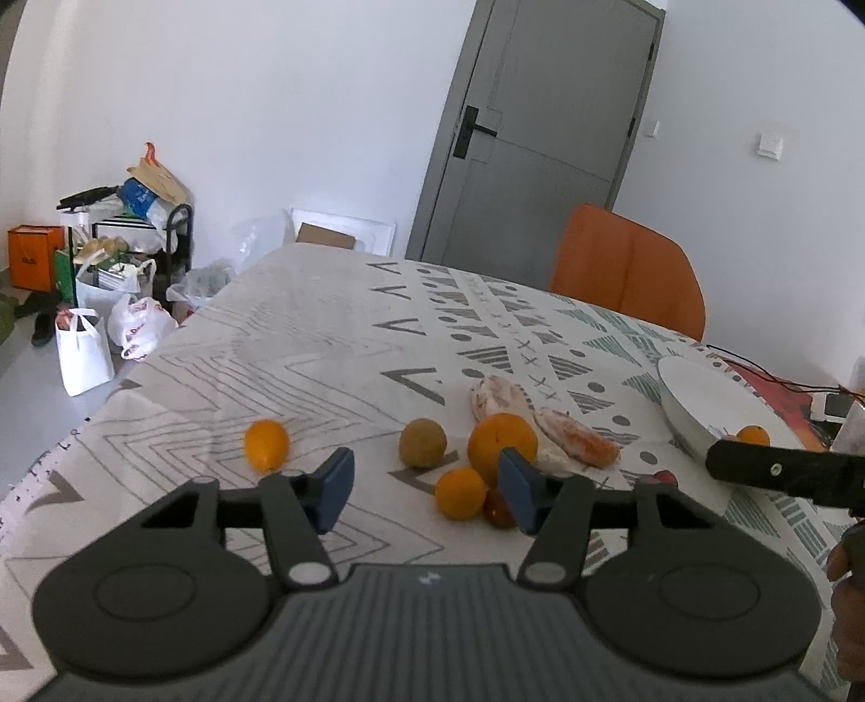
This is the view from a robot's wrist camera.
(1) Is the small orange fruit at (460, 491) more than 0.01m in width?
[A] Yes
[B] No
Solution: [A] Yes
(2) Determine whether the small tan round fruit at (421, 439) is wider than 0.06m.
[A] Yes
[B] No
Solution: [B] No
